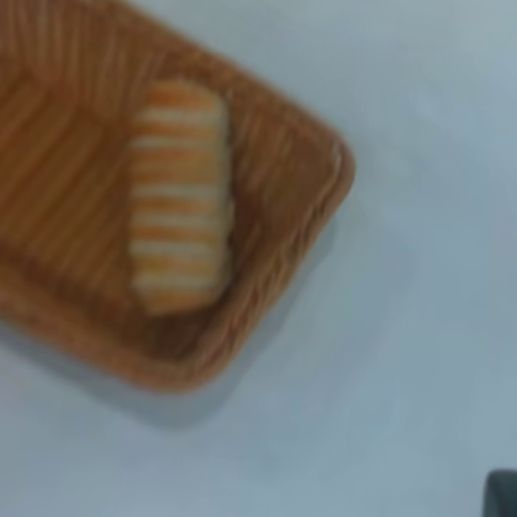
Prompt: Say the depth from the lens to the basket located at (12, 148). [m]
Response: Around 0.586 meters.

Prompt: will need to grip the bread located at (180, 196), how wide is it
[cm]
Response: Somewhere near 6.1 centimeters.

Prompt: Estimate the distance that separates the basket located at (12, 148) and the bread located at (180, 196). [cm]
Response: Roughly 14.0 centimeters in a straight line.

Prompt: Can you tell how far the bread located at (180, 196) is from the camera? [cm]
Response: It's roughly 52.3 centimeters from the lens.

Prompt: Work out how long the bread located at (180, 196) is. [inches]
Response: Roughly 5.6 inches at its longest.

